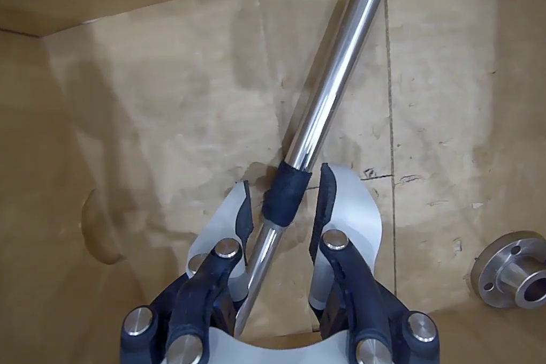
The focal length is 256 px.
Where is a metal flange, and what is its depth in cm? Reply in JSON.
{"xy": [517, 277], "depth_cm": 14.5}
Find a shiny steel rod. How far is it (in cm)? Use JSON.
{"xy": [336, 64], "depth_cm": 12.0}
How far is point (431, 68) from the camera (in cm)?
12.9
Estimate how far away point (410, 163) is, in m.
0.14
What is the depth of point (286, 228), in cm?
14.4
